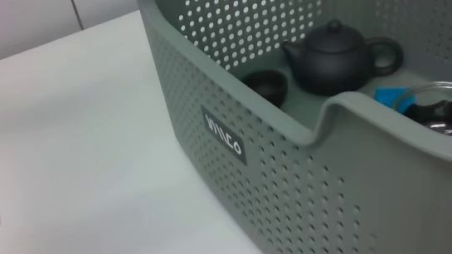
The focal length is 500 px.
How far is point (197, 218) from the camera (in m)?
0.418
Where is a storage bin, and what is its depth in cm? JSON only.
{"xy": [337, 184], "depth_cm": 23.4}
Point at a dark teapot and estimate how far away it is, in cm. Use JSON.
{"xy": [332, 62], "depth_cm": 48.4}
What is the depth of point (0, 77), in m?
0.669
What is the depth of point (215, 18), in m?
0.487
